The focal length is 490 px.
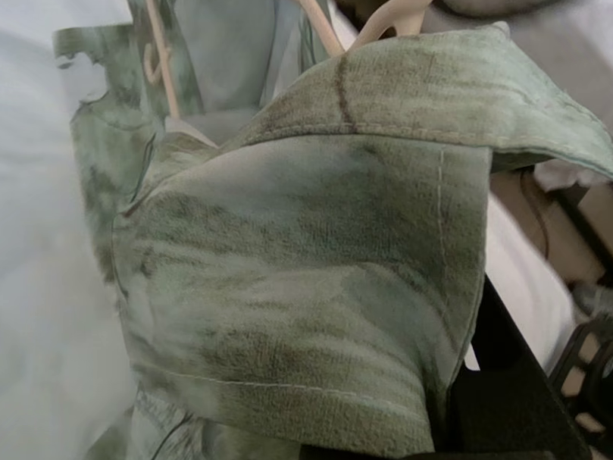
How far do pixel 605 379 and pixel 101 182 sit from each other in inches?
18.12

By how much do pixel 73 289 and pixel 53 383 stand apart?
66 millimetres

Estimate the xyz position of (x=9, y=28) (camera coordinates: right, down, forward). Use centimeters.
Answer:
(-23.1, -15.8, 41.7)

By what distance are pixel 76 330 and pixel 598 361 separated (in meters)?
0.459

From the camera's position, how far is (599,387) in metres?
0.428

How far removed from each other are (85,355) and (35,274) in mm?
65

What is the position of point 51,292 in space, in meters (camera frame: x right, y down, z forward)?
(-0.176, 0.044, 0.361)

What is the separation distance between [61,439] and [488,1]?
0.889 metres

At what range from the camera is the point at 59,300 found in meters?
0.361

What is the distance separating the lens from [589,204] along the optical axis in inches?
58.24

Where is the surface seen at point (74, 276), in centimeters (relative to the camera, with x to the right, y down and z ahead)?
(-16.5, 3.4, 37.2)

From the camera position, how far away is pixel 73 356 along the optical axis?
348mm

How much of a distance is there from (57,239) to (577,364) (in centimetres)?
48.2

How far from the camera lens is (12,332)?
0.348 m

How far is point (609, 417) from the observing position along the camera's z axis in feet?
1.383

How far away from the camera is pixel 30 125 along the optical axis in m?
0.399

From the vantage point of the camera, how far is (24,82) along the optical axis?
0.406 metres

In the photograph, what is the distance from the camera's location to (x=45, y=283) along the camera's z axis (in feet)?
1.185

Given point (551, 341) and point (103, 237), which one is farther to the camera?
point (551, 341)
